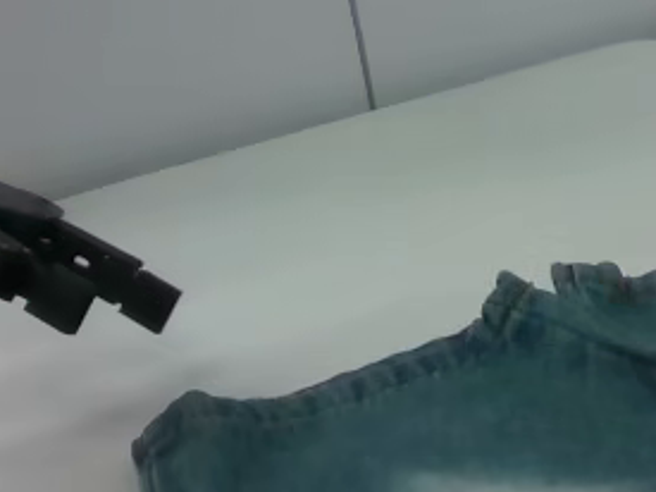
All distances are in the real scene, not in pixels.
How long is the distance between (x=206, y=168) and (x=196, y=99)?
5.1 cm

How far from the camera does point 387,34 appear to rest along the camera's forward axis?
3.183 ft

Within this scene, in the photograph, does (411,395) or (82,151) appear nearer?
(411,395)

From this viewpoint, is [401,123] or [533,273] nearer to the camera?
[533,273]

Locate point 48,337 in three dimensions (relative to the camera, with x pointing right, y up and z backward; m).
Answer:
(-0.136, -0.045, -0.713)

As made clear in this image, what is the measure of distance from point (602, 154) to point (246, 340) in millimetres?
251

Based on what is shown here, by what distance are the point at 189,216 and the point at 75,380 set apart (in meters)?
0.202

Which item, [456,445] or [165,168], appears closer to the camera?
[456,445]

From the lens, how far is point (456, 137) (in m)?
0.882

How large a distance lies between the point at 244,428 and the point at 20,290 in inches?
3.95

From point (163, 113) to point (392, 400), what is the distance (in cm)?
42.9

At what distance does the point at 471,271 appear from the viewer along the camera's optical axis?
680mm

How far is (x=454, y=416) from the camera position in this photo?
0.541 metres

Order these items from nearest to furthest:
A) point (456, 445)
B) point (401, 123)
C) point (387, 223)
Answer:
point (456, 445), point (387, 223), point (401, 123)

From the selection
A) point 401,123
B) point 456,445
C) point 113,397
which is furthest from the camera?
point 401,123

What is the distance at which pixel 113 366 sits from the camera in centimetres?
66.6

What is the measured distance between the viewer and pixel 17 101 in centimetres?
91.8

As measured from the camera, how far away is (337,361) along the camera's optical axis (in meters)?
0.619

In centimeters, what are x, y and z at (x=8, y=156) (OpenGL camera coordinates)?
(-20.5, 5.8, -93.0)

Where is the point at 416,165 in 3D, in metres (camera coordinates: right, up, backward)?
(0.052, 0.047, -0.848)

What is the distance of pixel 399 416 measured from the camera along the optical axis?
55.1 cm

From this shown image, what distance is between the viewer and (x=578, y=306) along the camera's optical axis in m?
0.595

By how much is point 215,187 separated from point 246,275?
0.530 ft
